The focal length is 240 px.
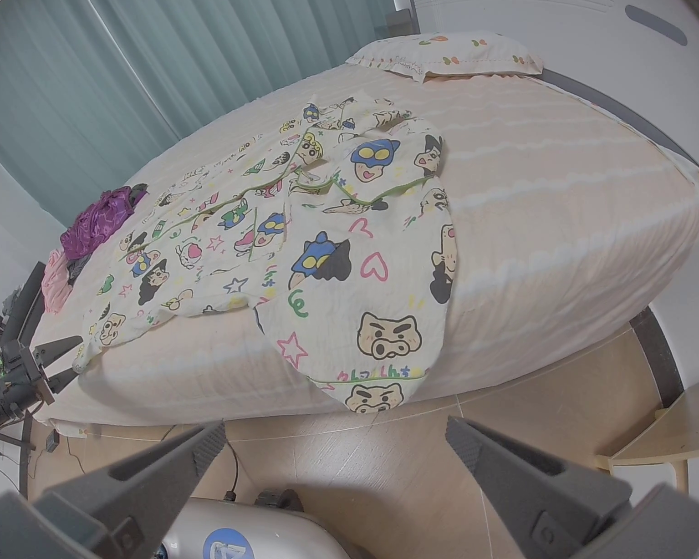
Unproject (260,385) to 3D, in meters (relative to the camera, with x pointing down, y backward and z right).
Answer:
(0.108, -0.215, -0.091)

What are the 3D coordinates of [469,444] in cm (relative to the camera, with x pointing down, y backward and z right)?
(6.0, -7.1, 4.7)

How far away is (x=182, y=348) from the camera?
0.194 m

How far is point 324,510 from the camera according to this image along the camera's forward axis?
0.368 metres

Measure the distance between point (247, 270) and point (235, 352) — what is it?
0.252 ft

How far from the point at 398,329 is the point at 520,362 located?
8.32 inches

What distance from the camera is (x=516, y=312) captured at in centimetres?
18.2

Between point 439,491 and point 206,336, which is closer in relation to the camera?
point 206,336

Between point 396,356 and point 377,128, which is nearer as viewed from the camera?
point 396,356

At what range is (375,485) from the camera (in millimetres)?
387

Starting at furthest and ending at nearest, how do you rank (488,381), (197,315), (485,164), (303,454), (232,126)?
(232,126) > (303,454) > (488,381) > (485,164) > (197,315)

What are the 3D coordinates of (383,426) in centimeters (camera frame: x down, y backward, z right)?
(32.4, -46.3, 8.1)

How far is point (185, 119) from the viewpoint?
1.223m

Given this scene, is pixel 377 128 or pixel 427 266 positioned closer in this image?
pixel 427 266

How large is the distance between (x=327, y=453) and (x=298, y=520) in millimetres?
241

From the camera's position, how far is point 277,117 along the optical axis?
1.884 feet

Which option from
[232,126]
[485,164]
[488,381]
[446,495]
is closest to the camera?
[485,164]

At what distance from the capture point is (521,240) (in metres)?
0.174

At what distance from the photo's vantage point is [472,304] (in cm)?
17.5

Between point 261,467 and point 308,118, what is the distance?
31.37 inches

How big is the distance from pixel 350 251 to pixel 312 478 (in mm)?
528

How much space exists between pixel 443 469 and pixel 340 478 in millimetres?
223

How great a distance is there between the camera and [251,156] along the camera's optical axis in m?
0.379
